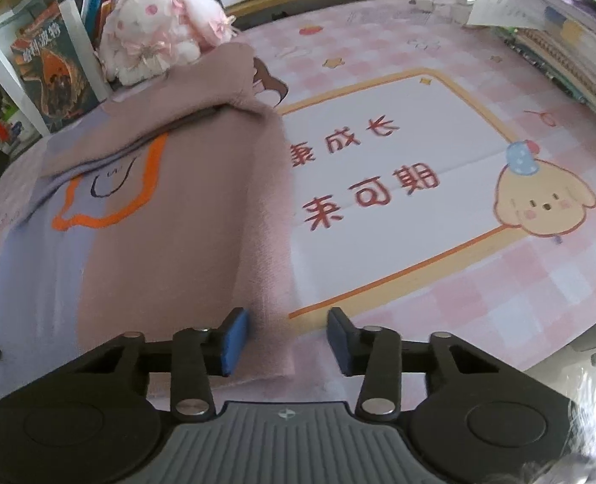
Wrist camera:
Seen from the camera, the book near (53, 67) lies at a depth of 378 mm.
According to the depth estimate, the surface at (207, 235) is 211 mm from the camera.
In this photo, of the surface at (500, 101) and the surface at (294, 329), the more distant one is the surface at (500, 101).
